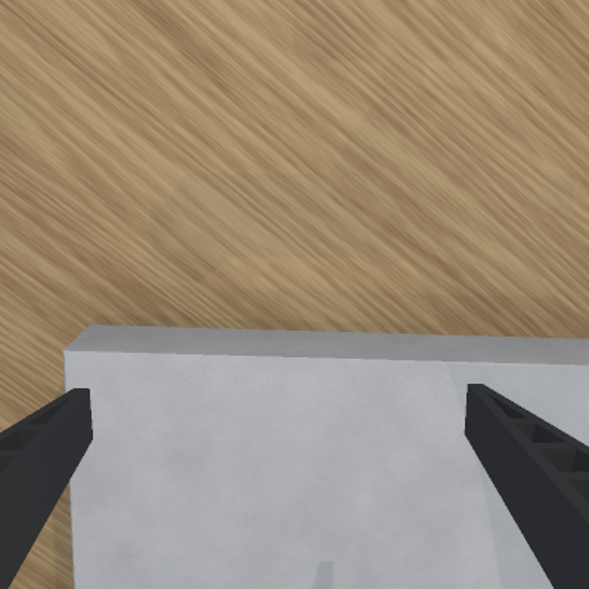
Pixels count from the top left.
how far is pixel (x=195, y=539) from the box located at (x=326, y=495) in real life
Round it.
around 2 in
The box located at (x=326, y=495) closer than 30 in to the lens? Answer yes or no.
yes
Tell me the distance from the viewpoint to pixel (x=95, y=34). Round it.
around 10 in
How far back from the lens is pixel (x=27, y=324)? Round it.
around 11 in
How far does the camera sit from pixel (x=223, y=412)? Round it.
around 10 in
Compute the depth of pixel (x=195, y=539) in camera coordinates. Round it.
around 11 in
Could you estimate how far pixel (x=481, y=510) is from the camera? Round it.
around 11 in
